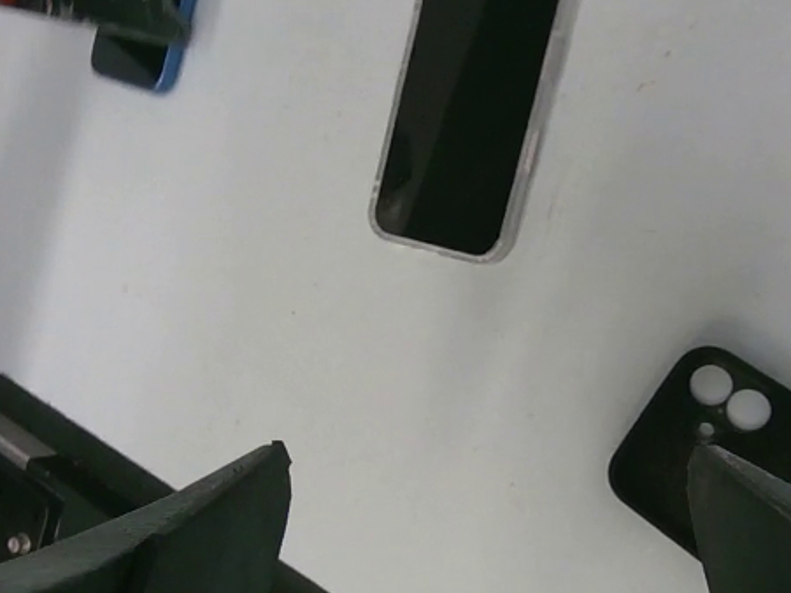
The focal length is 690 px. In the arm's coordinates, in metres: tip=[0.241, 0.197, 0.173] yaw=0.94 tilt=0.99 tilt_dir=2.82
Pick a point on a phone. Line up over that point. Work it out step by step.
Phone: pixel (479, 69)
Where the gripper would land: (644, 430)
Offset right in the picture: about -0.068 m
Offset up in the picture: about 0.163 m
Picture right, in the arm's axes = (cos(yaw), sin(yaw)) = (cos(0.94), sin(0.94)) = (0.590, 0.808)
Picture up, in the arm's axes = (-sin(yaw), cos(yaw)) = (-0.808, 0.590)
Move = offset right * picture right + offset up * picture up = -0.068 * (0.590, 0.808) + 0.163 * (-0.808, 0.590) = (-0.172, 0.041) m
Target = tip + move = (0.241, 0.197) + (-0.172, 0.041) = (0.069, 0.238) m
Length of the move = sqrt((-0.172)^2 + 0.041^2) = 0.177 m
Lined up to begin with (within 0.02 m)? 0.177 >= 0.02, so no
